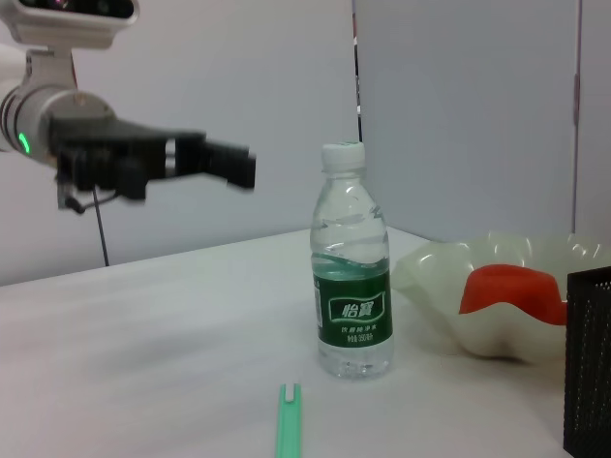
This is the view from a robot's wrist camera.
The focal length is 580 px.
What is the depth value of the bottle near (x=353, y=277)? Round it. Spell it out.
Answer:
Forty-three centimetres.
I need the actual distance from the fruit plate near (x=436, y=281) to the bottle near (x=353, y=277), not the on-screen one. Round it. Spell it out.
Answer:
Seventeen centimetres.
Estimate how far from the lens the art knife near (x=288, y=433) is. Round it. Spell it out.
Answer:
Thirty-seven centimetres.
How far off is the fruit plate near (x=436, y=281) from whoever took this picture? Round it. Spell it out.
Answer:
Fifty-seven centimetres.
Quick one: depth of the surface at (x=139, y=315)? Round it. Spell it out.
Answer:
Sixty-two centimetres.
